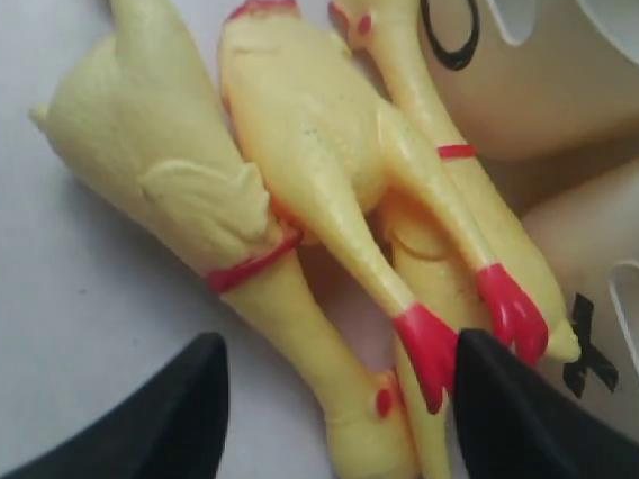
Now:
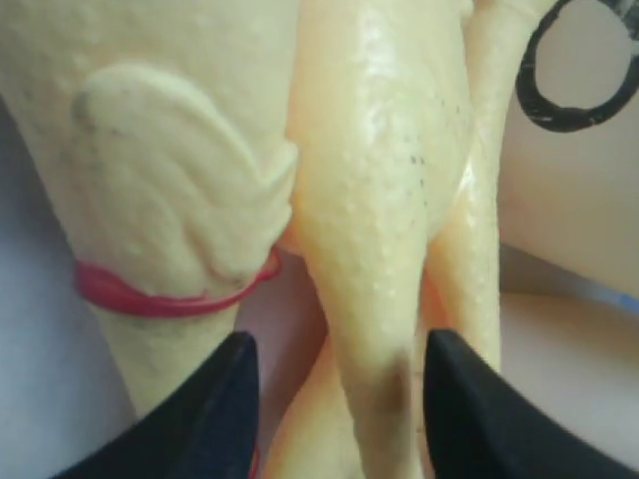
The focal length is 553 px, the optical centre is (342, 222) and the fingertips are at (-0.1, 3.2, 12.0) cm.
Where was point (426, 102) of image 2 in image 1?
[309, 104]
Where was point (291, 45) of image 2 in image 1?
[216, 121]
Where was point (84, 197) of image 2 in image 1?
[177, 236]
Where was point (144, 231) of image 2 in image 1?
[204, 235]
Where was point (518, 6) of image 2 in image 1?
[392, 19]
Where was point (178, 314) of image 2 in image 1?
[249, 274]
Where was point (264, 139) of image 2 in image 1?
[228, 165]
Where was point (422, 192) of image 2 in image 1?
[321, 145]
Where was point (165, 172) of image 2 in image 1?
[191, 201]
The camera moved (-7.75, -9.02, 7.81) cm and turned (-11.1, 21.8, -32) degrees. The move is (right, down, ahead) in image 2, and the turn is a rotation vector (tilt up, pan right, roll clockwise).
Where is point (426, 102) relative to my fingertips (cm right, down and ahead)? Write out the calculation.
Same point in image 1: (309, 104)
Lens distortion: small
Without the rotation = (309, 104) rotated by (11.1, -21.8, 32) degrees = (198, -86)
Shift in x = 198 - 426 = -228 px
Pixels from centre = 198 - 342 = -144 px
Depth = (focal length * move right - pixels from centre * move ahead) / shift = (553 * (-7.75) - (-144) * 7.81) / (-228) = (-4285.75 - (-1124.64)) / (-228) = -3161.11 / (-228) = 13.9 cm
Right of the camera = (x - centre x) * depth / focal length = (426 - 342) * 13.9 / 553 = 2.1 cm
Down from the camera = (y - centre y) * depth / focal length = (102 - 222) * 13.9 / 553 = -3.0 cm
From the fingertips = (right, down, depth) - fingertips = (2.1, -3.0, 13.9) - (-0.1, 3.2, 12.0) = (2.2, -6.2, 1.9) cm
Between the fingers? no
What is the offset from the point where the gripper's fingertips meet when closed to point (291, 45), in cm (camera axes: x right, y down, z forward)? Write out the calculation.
Same point in image 1: (216, 121)
Lens distortion: small
Without the rotation = (216, 121) rotated by (11.1, -21.8, 32) degrees = (85, -149)
Shift in x = 85 - 291 = -206 px
Pixels from centre = 85 - 342 = -257 px
Depth = (focal length * move right - pixels from centre * move ahead) / shift = (553 * (-7.75) - (-257) * 7.81) / (-206) = (-4285.75 - (-2007.17)) / (-206) = -2278.58 / (-206) = 11.1 cm
Right of the camera = (x - centre x) * depth / focal length = (291 - 342) * 11.1 / 553 = -1.0 cm
Down from the camera = (y - centre y) * depth / focal length = (45 - 222) * 11.1 / 553 = -3.6 cm
From the fingertips = (right, down, depth) - fingertips = (-1.0, -3.6, 11.1) - (-0.1, 3.2, 12.0) = (-0.9, -6.8, -0.9) cm
Between the fingers? no
